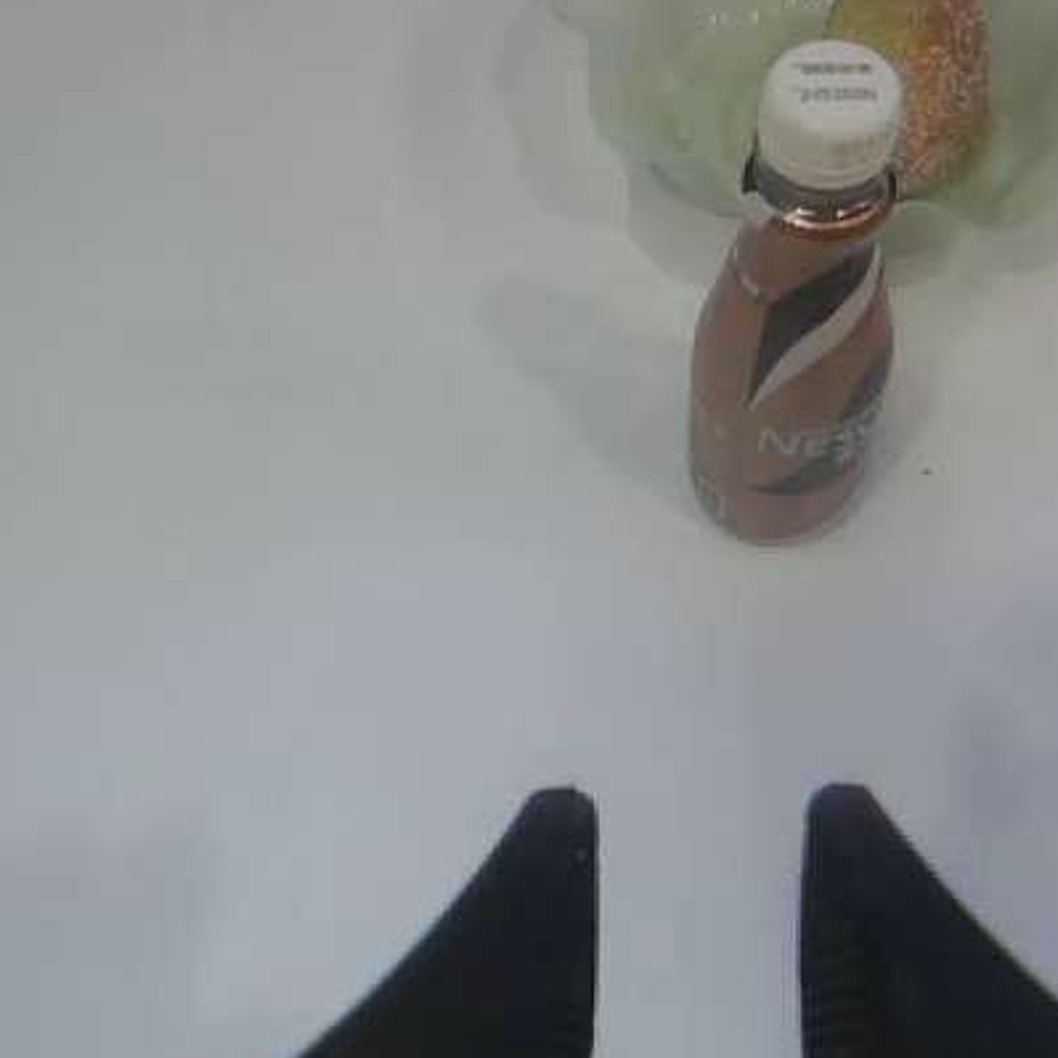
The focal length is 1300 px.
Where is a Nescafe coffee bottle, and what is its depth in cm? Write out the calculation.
Pixel: (794, 335)
Edge pixels: (725, 273), (890, 314)
Span in pixels = sqrt((890 - 725)**2 + (314 - 273)**2) = 170 px
True span ~ 4.6 cm
Depth = focal length * true span / span in pixels = 1300 * 4.6 / 170 = 35.2 cm
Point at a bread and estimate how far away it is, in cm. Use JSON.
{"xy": [913, 9], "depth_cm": 46.7}
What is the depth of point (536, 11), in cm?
55.7
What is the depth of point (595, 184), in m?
0.506
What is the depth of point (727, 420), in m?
0.372
